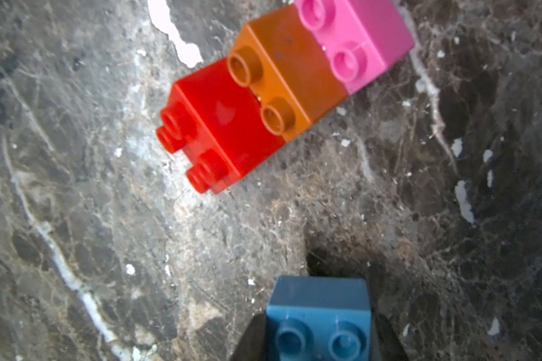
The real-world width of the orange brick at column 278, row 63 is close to 2.4cm.
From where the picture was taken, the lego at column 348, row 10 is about 7.9cm away.
